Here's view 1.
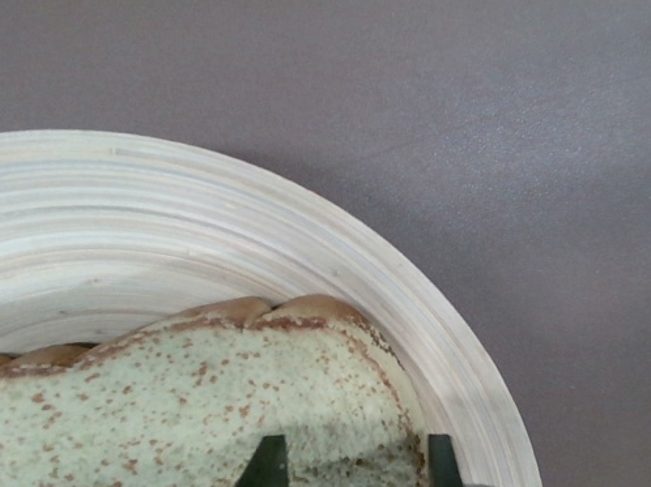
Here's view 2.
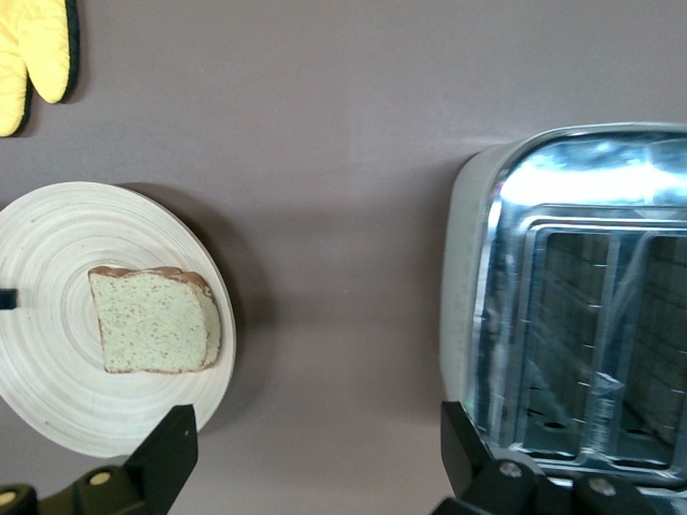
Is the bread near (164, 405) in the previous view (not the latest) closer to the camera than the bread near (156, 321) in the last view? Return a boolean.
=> true
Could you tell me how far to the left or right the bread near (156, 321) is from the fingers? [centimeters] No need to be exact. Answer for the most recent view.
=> 18 centimeters to the left
